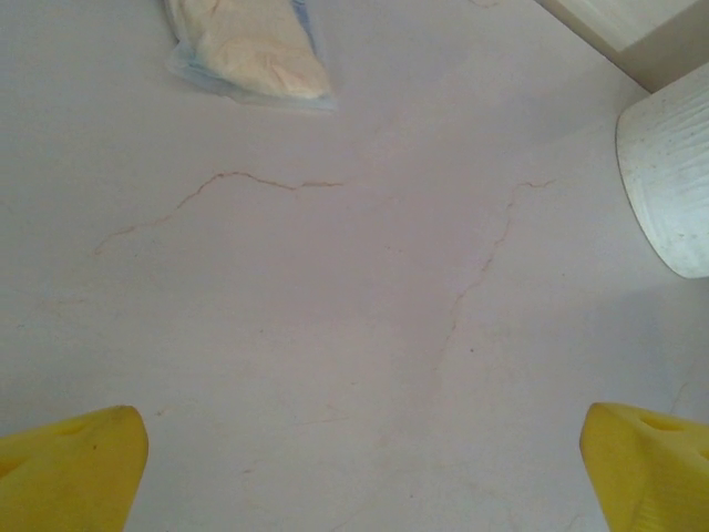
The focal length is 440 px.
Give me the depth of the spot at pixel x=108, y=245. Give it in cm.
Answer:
That's 17 centimeters.
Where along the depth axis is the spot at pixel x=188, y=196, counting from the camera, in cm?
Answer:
Maybe 19 centimeters.
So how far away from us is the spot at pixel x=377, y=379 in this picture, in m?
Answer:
Looks like 0.22 meters.
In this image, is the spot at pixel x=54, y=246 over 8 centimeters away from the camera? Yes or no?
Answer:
yes
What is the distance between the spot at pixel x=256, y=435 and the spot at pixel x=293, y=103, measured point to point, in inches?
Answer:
~7 inches
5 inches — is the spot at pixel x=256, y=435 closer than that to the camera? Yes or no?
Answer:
no
